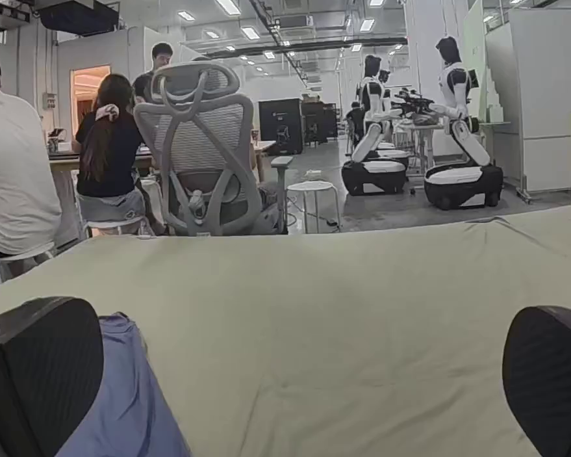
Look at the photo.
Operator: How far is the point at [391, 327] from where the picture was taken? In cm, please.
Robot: about 71.6 centimeters
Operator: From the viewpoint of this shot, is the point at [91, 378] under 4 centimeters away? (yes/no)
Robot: no
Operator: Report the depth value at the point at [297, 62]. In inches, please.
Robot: about 293.7 inches
